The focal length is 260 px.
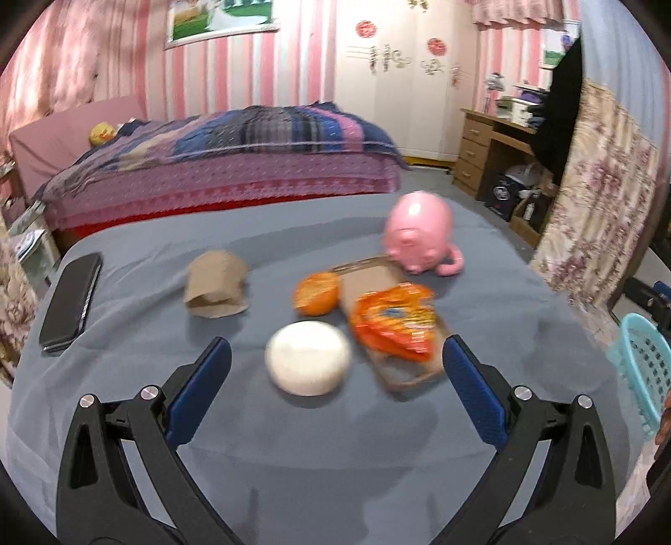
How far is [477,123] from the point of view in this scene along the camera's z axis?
1.638 metres

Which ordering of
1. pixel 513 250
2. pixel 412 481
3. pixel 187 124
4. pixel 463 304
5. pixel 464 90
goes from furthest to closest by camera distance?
pixel 464 90 > pixel 187 124 > pixel 513 250 > pixel 463 304 > pixel 412 481

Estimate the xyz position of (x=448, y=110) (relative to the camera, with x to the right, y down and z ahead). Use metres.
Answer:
(1.188, -1.642, 2.171)

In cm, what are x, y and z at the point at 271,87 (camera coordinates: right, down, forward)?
(-69.1, -195.9, 227.4)

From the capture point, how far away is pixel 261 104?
237.1 cm

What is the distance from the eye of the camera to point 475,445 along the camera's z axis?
12.8 centimetres

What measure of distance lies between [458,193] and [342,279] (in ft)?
6.894

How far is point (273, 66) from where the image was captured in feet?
6.943

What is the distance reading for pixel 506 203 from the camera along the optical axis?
62.74 inches

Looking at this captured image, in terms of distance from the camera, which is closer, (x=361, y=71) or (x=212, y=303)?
(x=212, y=303)

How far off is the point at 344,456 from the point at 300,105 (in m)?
3.052

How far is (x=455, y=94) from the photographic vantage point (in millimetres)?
2063

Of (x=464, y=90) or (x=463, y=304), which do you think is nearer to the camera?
(x=463, y=304)

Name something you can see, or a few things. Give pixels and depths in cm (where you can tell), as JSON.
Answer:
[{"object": "black phone", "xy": [71, 299]}, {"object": "crushed cardboard tube", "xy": [215, 285], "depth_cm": 19.8}, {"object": "flat brown board", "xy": [378, 285]}, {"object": "orange fruit", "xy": [315, 293], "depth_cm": 21.5}, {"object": "orange snack wrapper", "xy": [394, 320], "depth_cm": 19.4}, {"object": "pink pig-shaped mug", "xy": [420, 232], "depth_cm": 24.4}]

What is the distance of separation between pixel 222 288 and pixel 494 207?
207.1cm

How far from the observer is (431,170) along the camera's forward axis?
2394 millimetres

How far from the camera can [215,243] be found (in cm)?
28.7

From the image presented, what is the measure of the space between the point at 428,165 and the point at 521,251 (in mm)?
1611
